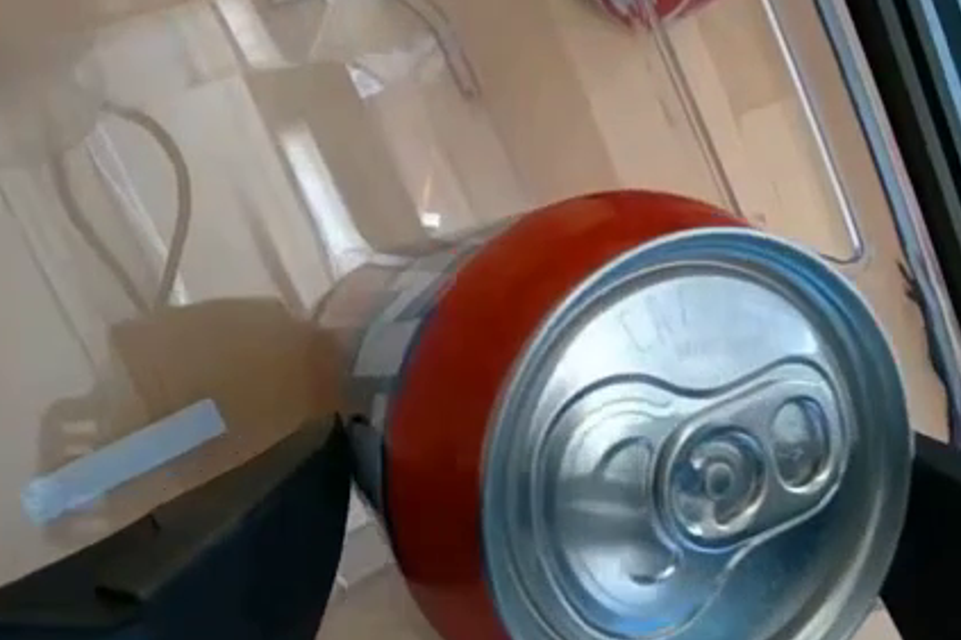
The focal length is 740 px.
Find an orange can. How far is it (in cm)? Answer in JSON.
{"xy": [655, 461], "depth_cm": 7.9}
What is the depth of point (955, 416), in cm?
26.8
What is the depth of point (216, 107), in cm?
17.7
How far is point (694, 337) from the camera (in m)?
0.081
